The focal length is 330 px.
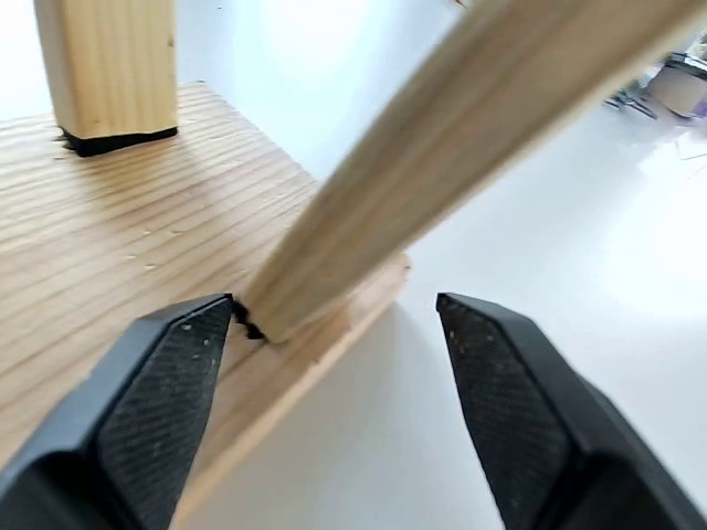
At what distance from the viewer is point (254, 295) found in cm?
10.1

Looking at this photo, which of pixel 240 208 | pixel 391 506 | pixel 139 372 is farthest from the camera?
pixel 240 208

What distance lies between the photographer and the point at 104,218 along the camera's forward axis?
0.391 feet

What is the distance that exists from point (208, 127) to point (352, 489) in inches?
6.71

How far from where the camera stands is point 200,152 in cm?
15.5

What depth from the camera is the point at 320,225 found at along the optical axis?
7.6 centimetres

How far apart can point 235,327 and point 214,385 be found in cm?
2.1

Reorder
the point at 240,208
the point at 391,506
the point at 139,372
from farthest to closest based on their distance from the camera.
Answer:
the point at 240,208 → the point at 391,506 → the point at 139,372

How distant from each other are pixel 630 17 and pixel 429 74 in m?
0.03

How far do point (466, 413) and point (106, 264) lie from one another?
11.7cm

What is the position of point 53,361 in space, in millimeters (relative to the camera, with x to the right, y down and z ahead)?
(-77, 21, 88)

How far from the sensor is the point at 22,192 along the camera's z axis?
0.11m

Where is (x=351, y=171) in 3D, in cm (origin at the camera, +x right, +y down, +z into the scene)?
(0.1, -2.2, 6.7)

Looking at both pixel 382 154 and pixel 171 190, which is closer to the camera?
pixel 382 154

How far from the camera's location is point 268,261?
0.09 meters

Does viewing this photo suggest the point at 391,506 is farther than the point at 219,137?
No

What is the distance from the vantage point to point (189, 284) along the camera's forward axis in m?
0.11

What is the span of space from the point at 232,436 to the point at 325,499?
0.113ft

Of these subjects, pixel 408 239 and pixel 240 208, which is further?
pixel 240 208

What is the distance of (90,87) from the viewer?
118mm

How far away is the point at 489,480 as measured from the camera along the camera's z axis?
0.233ft

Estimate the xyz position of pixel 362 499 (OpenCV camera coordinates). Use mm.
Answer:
(5, 67, 104)

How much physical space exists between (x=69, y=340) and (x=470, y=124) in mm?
112
